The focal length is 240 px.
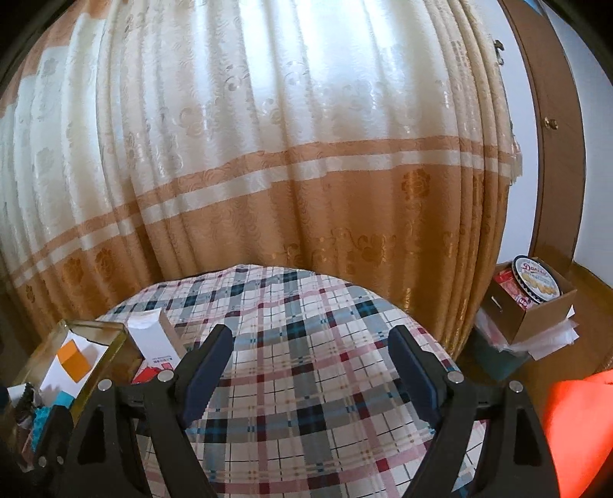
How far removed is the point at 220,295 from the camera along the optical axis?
0.33 meters

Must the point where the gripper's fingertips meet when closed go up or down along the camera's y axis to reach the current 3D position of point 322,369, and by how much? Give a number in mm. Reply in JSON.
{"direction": "down", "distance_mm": 59}

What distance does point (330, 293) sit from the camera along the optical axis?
29.4 cm

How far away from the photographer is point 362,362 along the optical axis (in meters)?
0.19

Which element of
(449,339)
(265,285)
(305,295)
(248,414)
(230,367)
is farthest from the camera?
(449,339)

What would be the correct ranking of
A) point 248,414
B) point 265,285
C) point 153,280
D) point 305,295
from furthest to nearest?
point 153,280, point 265,285, point 305,295, point 248,414

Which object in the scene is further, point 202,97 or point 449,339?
point 449,339

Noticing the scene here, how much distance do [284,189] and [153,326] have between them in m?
0.35

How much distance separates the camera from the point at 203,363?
8.1 centimetres

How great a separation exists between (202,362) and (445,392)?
0.09 m

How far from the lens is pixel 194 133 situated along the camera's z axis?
33.7 centimetres

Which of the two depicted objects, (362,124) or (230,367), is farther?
(362,124)

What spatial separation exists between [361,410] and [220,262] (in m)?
0.38

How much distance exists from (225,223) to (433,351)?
38.6cm

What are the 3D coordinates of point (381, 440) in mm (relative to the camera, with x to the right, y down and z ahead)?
(51, 124, 125)

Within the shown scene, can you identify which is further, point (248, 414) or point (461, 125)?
point (461, 125)

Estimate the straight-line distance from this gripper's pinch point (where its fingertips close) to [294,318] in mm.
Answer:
141

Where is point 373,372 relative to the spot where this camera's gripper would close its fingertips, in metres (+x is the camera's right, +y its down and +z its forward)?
(0.054, 0.056, 0.052)

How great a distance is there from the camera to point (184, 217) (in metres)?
0.40

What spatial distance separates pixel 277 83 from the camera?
13.50 inches

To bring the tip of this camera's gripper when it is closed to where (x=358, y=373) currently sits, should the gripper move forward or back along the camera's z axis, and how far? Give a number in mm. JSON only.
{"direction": "forward", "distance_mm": 55}

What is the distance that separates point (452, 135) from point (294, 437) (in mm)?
560

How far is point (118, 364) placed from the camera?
0.594 ft

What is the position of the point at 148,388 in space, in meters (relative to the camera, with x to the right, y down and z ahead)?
(-0.057, 0.044, 0.061)

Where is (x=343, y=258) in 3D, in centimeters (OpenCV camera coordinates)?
(8.2, -1.4, 56.5)

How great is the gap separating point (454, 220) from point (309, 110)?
15.35 inches

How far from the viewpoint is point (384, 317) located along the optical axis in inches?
9.31
